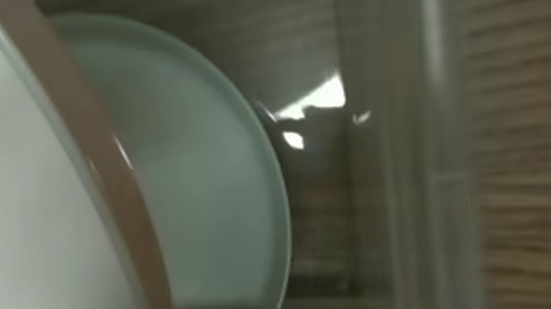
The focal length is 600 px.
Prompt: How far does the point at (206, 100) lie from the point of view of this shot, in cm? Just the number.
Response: 25.5

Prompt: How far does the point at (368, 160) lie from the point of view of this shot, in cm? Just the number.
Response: 27.1

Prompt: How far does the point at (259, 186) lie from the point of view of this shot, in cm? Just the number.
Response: 25.6

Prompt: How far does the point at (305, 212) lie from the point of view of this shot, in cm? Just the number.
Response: 27.4

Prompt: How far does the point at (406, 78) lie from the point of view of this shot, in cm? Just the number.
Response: 26.8

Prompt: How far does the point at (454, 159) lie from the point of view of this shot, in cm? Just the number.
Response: 26.7

